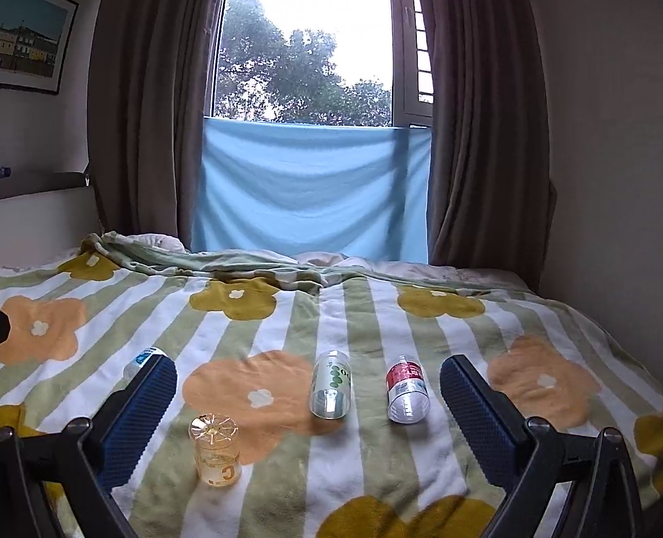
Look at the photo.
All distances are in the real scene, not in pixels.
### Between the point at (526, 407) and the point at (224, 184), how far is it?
Looks like 4.5 feet.

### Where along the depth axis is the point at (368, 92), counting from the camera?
It's 4.2 feet away.

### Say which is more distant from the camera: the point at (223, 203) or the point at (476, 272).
The point at (223, 203) is the more distant one.

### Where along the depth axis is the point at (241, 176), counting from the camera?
Depth: 4.3 feet.

